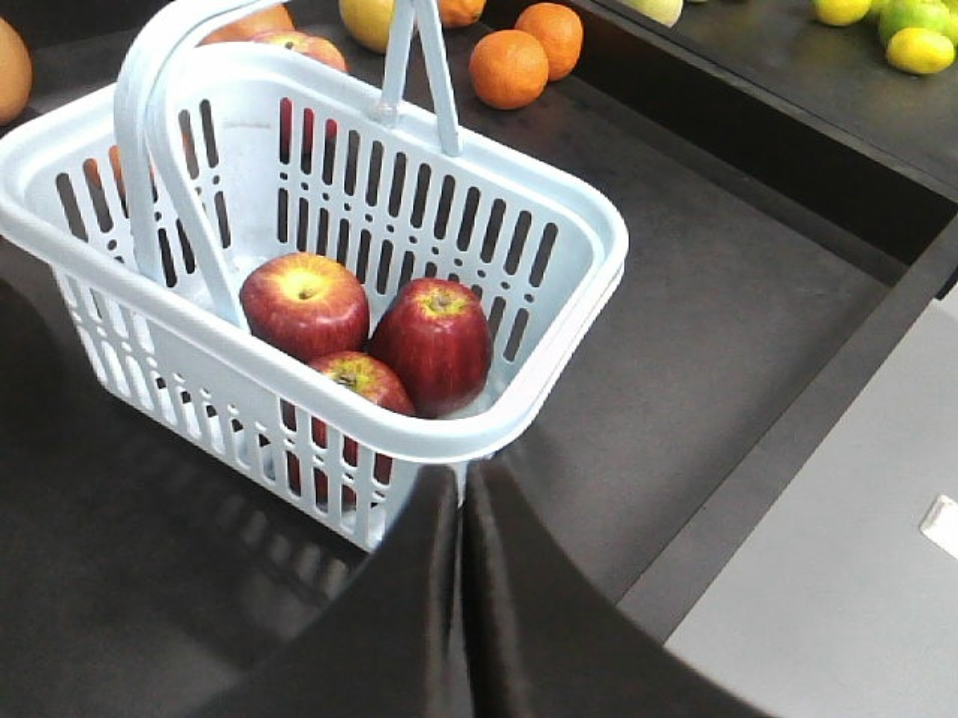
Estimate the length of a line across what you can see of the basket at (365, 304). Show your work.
True size ≈ 18.6 cm
Endpoints: (135, 41), (494, 451)
Apparent size = sqrt((494 - 135)^2 + (451 - 41)^2) = 545 px
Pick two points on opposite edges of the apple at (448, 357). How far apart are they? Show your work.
True size ≈ 7.4 cm
Endpoints: (398, 292), (477, 394)
Apparent size = sqrt((477 - 398)^2 + (394 - 292)^2) = 129 px
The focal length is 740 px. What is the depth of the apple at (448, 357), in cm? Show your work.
Distance from the camera = focal length * true size / apparent size = 740 * 7.4 / 129 = 42.4 cm
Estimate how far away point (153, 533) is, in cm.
38.1
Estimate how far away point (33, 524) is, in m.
0.374
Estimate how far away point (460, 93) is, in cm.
74.5
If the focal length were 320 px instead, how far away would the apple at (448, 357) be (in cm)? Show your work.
Distance from the camera = focal length * true size / apparent size = 320 * 7.4 / 129 = 18.4 cm
